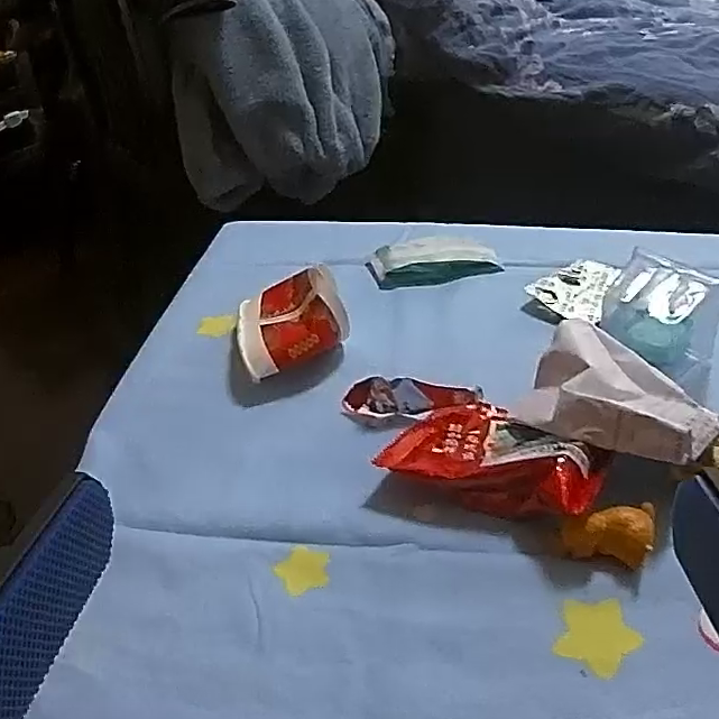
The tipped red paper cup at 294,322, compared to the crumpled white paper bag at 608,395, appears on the left side in the image.
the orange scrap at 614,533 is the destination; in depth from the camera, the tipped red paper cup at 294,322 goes closer
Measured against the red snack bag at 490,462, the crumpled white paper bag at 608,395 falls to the right in the image.
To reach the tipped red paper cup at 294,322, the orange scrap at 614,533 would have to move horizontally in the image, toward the left.
